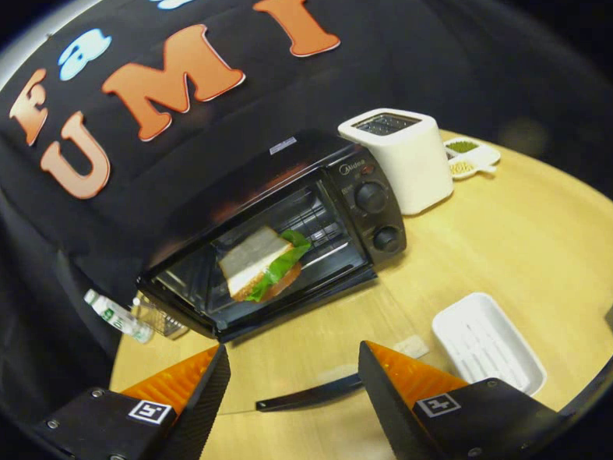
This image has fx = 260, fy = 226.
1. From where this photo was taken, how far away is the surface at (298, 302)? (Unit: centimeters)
Somewhere near 33.9cm.
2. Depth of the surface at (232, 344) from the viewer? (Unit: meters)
About 0.356m.
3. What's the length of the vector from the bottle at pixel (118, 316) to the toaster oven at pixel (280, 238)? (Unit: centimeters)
About 42.2cm, straight-line.
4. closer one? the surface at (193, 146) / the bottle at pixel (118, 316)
The bottle at pixel (118, 316), I think.
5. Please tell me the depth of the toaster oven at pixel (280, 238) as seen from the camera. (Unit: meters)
0.306m.
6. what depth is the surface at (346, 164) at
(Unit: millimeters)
It's roughly 252mm from the lens.
